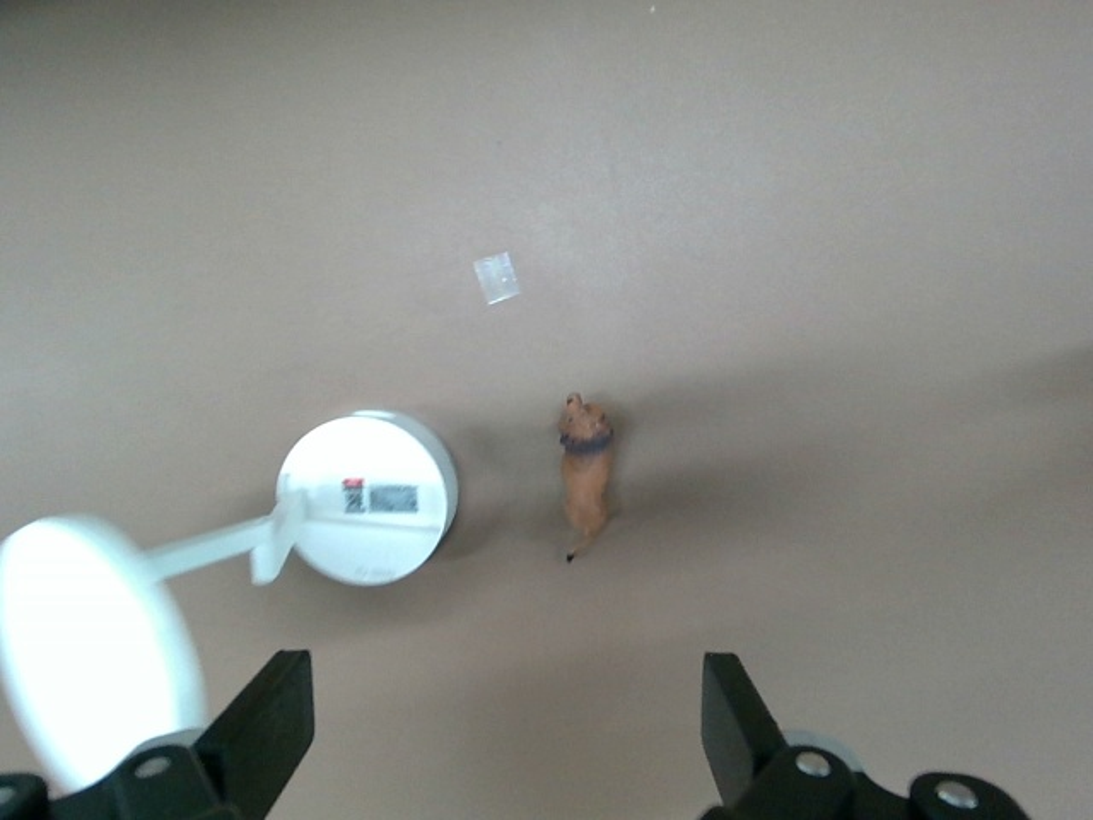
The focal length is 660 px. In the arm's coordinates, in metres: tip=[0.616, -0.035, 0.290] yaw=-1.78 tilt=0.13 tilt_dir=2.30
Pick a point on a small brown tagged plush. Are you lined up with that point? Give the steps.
Small brown tagged plush: pixel (586, 431)
Spot straight below the gripper: (565, 444)
Error right in the picture ≈ 0.012 m
Error up in the picture ≈ 0.009 m
Picture right, in the arm's axes = (cos(yaw), sin(yaw)) = (cos(-1.78), sin(-1.78)) = (-0.208, -0.978)
Picture up, in the arm's axes = (-sin(yaw), cos(yaw)) = (0.978, -0.208)
Move = error right × picture right + error up × picture up = 0.012 × (-0.208, -0.978) + 0.009 × (0.978, -0.208) = (0.006, -0.014) m
New position = tip + move = (0.616, -0.035) + (0.006, -0.014) = (0.622, -0.049) m
Distance to move = √(0.006² + (-0.014)²) = 0.015 m
Lined up (within 0.02 m)? 0.015 < 0.02, so yes
